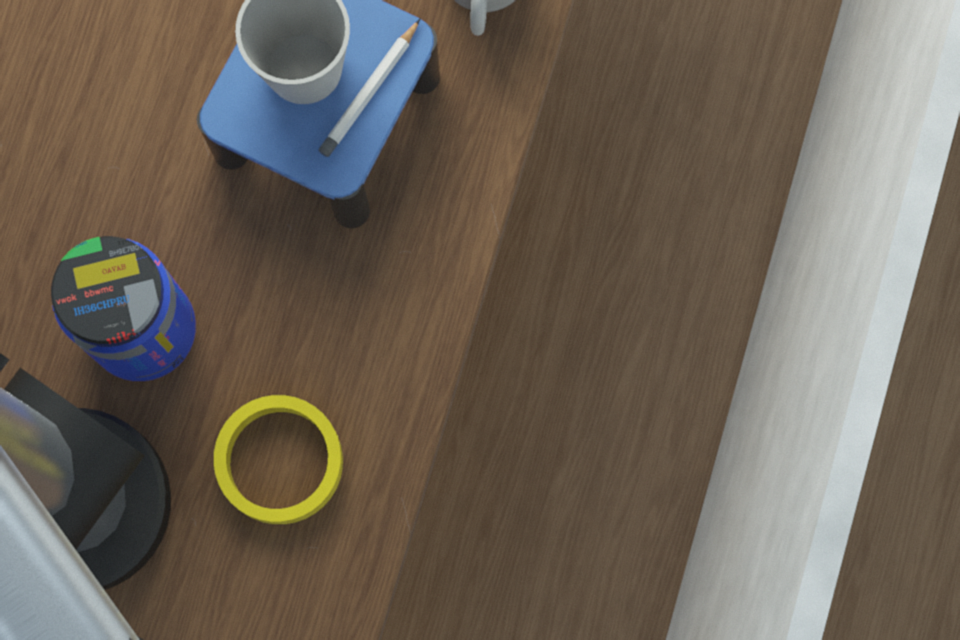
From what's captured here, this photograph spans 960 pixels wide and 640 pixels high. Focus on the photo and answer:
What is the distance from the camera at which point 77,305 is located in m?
1.36

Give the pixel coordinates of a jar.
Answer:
(123, 308)

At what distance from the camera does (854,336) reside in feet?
4.19

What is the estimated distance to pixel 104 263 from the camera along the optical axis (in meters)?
1.37

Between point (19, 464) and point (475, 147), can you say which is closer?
point (19, 464)

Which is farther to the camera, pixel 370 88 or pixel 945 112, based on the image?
pixel 370 88

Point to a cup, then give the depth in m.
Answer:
(295, 45), 1.454 m

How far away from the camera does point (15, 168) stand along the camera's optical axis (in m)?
1.53

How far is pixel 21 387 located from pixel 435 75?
41.4 centimetres

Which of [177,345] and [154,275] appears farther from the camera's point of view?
[177,345]

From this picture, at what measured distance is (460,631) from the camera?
2115 mm

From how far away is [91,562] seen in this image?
1442 millimetres

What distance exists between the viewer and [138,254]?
53.96 inches

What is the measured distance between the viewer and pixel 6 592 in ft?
3.34

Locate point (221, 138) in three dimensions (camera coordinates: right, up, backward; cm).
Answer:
(-18.9, 13.2, -144.5)

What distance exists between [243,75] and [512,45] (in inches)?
8.83

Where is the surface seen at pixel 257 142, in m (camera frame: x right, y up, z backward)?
(-0.162, 0.129, -1.444)

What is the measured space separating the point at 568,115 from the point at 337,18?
0.85 m

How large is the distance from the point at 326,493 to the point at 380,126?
0.895 feet
